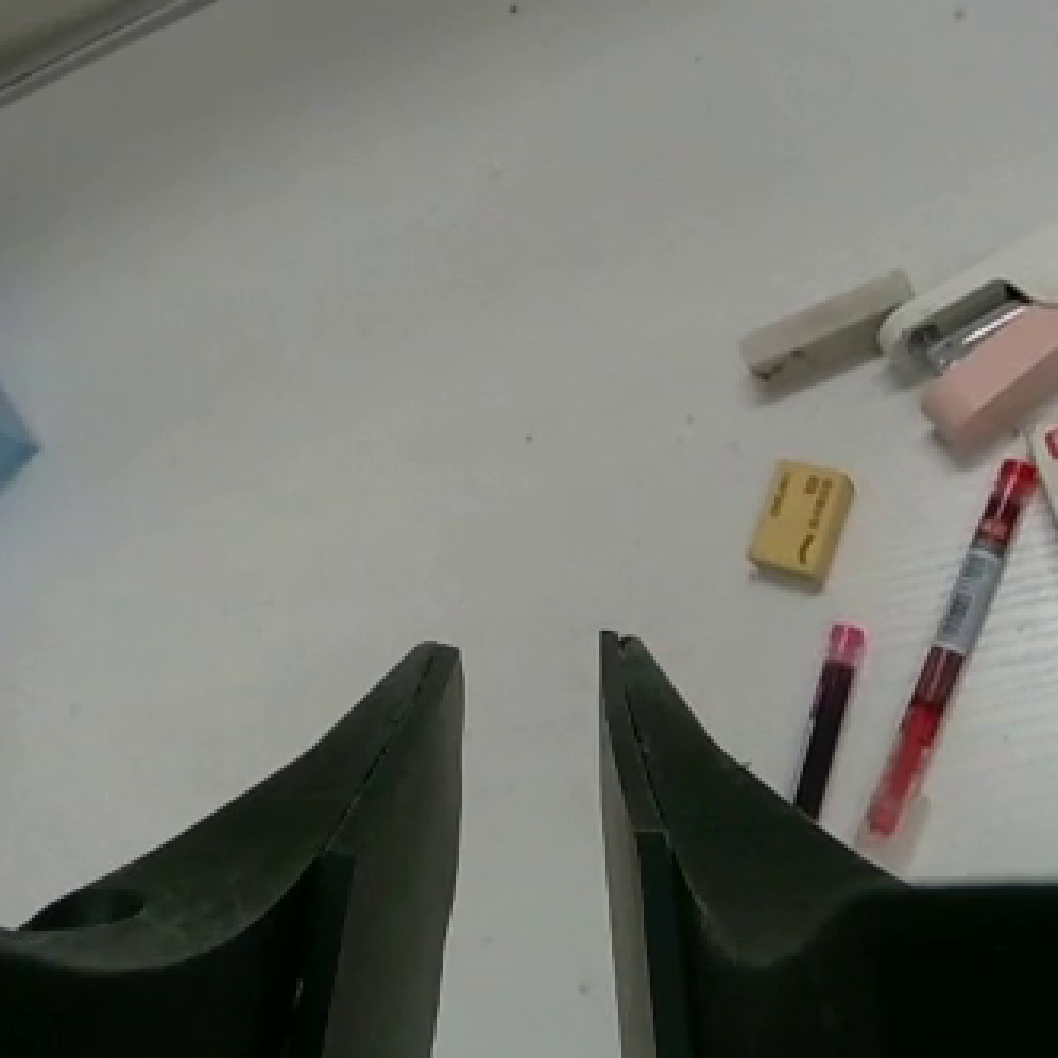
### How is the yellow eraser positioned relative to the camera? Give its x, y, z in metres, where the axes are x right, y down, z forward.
(0.066, 0.006, 0.371)

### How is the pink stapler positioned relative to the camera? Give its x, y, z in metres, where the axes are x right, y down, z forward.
(0.125, -0.052, 0.351)

